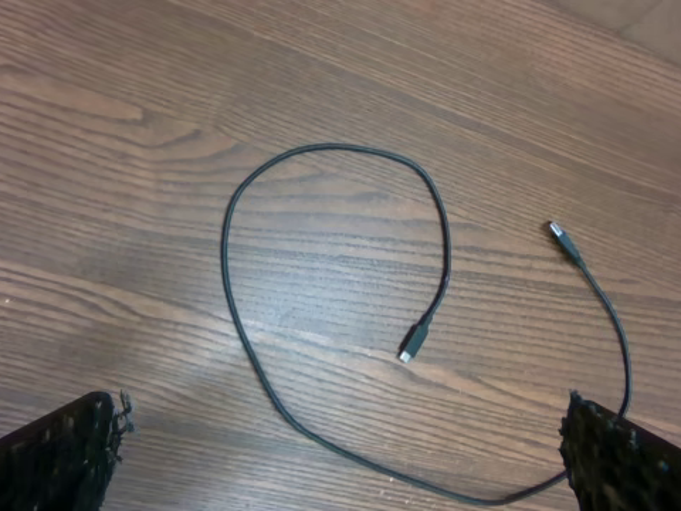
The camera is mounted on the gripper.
is the spot at pixel (51, 162) further away than 40 cm from cam -> No
Compute the norm of the vector from the spot at pixel (219, 490) to the spot at pixel (169, 83). Answer in centimetres. -> About 27.9 cm
Say which is more distant from the camera: the spot at pixel (329, 243) or the spot at pixel (219, 490). -> The spot at pixel (329, 243)
For the log: distance between the spot at pixel (283, 291) and the spot at pixel (10, 141)? Answer in centimetres. -> About 19.9 cm
what depth is the spot at pixel (131, 276) at
Answer in centimetres. -> About 30.0 cm
How far is the spot at pixel (10, 141) from me, looking through this camera? Answer in centimetres. -> About 29.4 cm
